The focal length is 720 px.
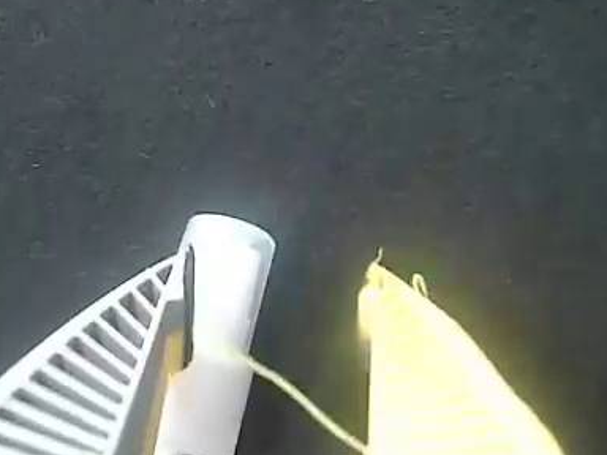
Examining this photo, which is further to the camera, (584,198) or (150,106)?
(150,106)

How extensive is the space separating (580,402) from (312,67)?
6.2 cm

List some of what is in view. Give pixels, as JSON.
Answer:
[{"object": "thin thread", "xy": [293, 395]}]

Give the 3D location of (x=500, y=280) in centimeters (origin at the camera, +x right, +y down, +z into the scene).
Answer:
(2.6, 0.7, 9.7)

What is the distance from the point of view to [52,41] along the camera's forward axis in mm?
142

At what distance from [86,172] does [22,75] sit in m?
0.031

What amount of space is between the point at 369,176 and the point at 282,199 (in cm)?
1.4

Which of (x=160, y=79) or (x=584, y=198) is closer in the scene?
(x=584, y=198)

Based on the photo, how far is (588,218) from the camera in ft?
0.309

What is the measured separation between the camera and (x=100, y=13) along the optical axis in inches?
5.47

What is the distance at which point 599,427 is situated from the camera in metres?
0.088

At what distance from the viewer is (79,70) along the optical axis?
0.450 ft

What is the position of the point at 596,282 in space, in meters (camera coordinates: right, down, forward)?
(0.036, 0.007, 0.092)

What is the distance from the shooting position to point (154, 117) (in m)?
0.127

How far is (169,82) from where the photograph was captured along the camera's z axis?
0.417 feet

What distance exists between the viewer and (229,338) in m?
0.109

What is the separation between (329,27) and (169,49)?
31 millimetres
